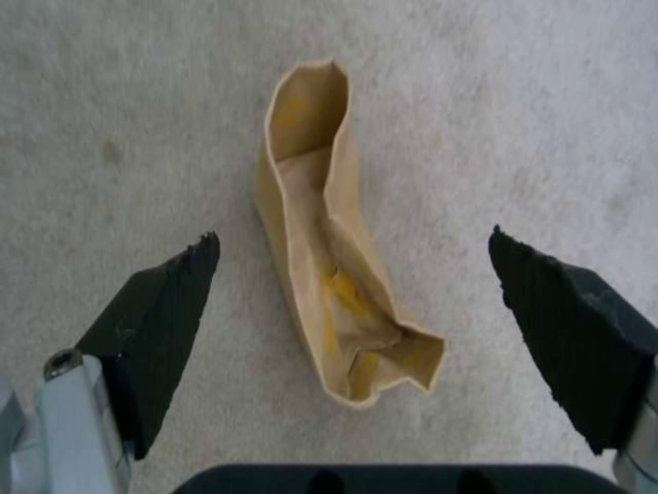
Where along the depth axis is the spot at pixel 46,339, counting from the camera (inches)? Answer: About 7.1 in.
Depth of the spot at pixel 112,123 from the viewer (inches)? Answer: The depth is 8.4 in.
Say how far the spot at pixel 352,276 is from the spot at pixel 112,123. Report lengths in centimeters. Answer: About 17.5 cm.
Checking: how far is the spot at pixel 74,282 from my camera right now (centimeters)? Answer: I'd say 18.9 cm.
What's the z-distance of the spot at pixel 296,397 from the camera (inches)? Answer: Maybe 9.1 in.
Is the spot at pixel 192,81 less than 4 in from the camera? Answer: no
